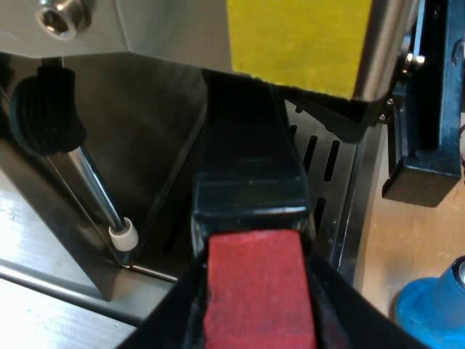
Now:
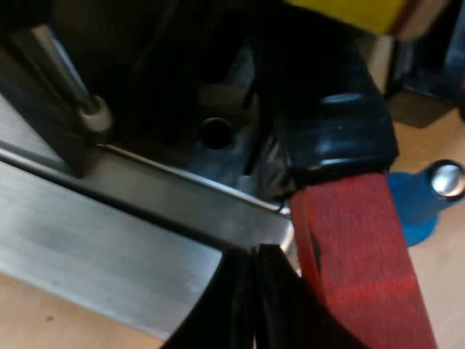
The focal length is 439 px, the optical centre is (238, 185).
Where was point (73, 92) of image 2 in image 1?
[103, 213]
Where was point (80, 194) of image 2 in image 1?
[106, 317]
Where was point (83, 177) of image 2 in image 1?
[111, 300]
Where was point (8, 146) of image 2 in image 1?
[42, 274]
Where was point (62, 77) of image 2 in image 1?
[93, 198]
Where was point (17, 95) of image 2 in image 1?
[53, 215]
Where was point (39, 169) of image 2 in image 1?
[69, 295]
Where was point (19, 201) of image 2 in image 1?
[48, 328]
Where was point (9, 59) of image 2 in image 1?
[47, 182]
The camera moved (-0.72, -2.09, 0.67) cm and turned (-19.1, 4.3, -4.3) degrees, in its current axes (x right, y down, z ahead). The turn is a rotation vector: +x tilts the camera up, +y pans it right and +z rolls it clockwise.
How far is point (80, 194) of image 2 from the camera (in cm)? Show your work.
In image 1: (106, 317)
Lens distortion: small
With the camera's turn undone = (106, 317) rotated by (19.1, -4.3, 4.3) degrees = (71, 157)
Disparity in y = 157 − 194 = -37 px
Pixels from centre = 157 − 185 = -28 px
Depth = (focal length × move down − pixels from centre × move ahead) / disparity = (439 × (-2.09) − (-28) × 0.67) / (-37) = (-917.51 − (-18.76)) / (-37) = -898.75 / (-37) = 24.3 cm
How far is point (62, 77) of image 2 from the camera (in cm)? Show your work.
In image 1: (93, 198)
Lens distortion: small
With the camera's turn undone = (93, 198) rotated by (19.1, -4.3, 4.3) degrees = (52, 32)
Disparity in y = 32 − 77 = -45 px
Pixels from centre = 32 − 185 = -153 px
Depth = (focal length × move down − pixels from centre × move ahead) / disparity = (439 × (-2.09) − (-153) × 0.67) / (-45) = (-917.51 − (-102.51)) / (-45) = -815 / (-45) = 18.1 cm
